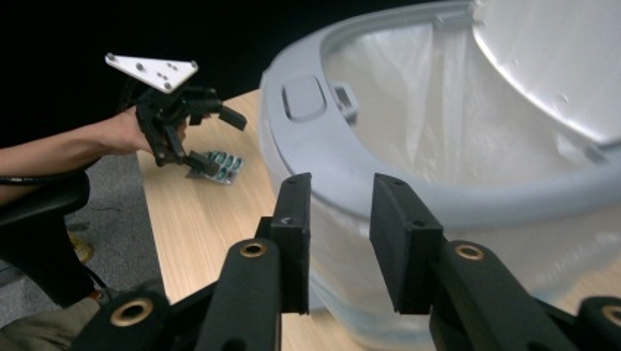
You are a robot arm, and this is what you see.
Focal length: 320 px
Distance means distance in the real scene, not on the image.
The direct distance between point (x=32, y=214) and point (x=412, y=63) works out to 49.8 cm.
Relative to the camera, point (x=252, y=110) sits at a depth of 59.7 cm.
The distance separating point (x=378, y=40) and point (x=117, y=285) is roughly 123.8 cm.
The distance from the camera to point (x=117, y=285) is 111.4 cm.
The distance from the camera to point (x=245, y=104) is 61.1 cm.
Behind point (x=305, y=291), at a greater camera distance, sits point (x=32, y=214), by 34.1 cm.
